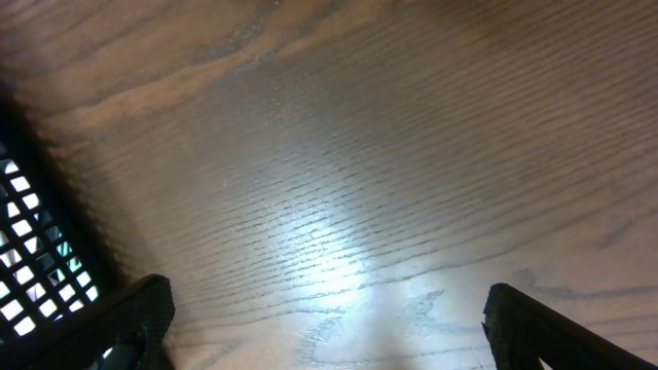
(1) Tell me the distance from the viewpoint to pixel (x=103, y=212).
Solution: From the lens, pixel (x=103, y=212) is about 23.8cm away.
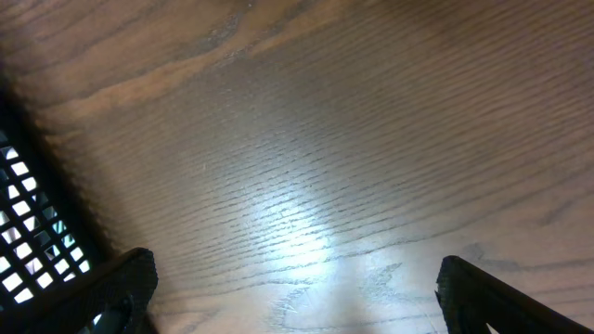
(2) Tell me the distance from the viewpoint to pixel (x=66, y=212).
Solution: From the lens, pixel (x=66, y=212) is about 23.3cm away.
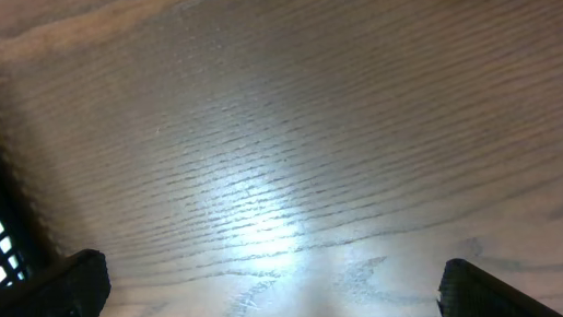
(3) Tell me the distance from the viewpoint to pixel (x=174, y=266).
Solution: From the lens, pixel (x=174, y=266) is about 24.9cm away.
